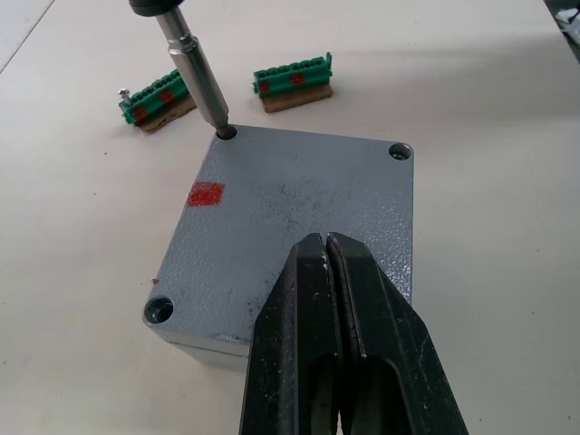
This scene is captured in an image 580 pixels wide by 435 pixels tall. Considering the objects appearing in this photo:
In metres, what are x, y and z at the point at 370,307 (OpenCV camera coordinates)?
(0.014, 0.016, 0.064)

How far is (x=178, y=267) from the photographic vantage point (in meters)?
0.099

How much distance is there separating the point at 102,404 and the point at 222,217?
0.274ft

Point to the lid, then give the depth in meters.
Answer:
[290,195], 0.111 meters

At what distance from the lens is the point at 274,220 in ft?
0.349

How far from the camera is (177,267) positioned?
0.324ft

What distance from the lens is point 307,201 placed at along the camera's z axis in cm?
11.0

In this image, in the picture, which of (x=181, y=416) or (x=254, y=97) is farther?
(x=254, y=97)

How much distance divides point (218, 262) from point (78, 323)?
8.3 centimetres

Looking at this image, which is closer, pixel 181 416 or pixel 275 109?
pixel 181 416

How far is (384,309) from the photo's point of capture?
64 millimetres

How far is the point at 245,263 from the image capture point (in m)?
0.099

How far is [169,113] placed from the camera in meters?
0.204

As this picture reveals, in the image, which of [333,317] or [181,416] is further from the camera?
[181,416]

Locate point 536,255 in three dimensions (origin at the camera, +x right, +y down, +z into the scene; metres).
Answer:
(0.105, 0.016, 0.150)

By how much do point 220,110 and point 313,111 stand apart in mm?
98

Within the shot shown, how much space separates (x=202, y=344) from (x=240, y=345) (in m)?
0.015

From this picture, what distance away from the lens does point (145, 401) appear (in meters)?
0.125
